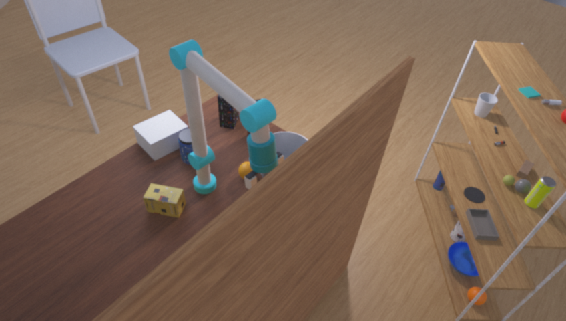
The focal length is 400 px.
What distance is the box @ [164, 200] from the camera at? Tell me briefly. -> The box @ [164, 200] lies at roughly 1.35 m from the camera.
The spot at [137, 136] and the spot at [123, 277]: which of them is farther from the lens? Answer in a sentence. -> Of the two, the spot at [137, 136] and the spot at [123, 277], the farther is the spot at [137, 136].
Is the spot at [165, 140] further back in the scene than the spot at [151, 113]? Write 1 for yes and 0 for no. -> 0
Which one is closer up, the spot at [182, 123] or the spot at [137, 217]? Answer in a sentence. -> For the spot at [182, 123] versus the spot at [137, 217], closer to the camera is the spot at [137, 217].
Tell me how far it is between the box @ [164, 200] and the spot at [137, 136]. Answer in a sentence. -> The direct distance between the box @ [164, 200] and the spot at [137, 136] works out to 0.38 m.
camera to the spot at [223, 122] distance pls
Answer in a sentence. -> The distance between the camera and the spot at [223, 122] comes out to 1.73 m.
